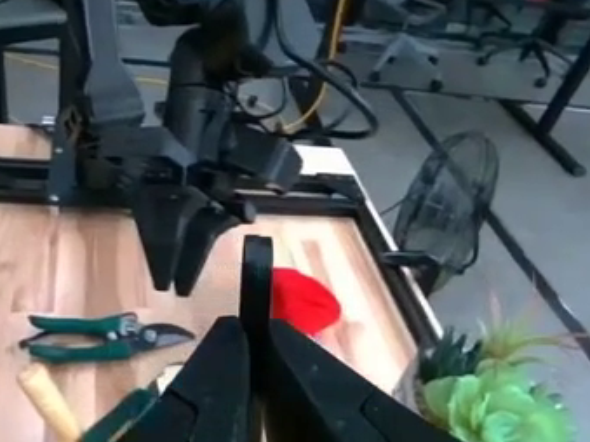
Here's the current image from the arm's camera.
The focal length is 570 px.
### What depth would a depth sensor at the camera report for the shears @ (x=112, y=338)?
0.55 metres

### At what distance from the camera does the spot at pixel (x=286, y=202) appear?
0.81 metres

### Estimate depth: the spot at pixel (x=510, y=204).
2.80 metres

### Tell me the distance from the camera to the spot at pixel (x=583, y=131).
3.67 metres

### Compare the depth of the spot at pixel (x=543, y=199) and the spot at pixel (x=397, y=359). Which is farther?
the spot at pixel (x=543, y=199)

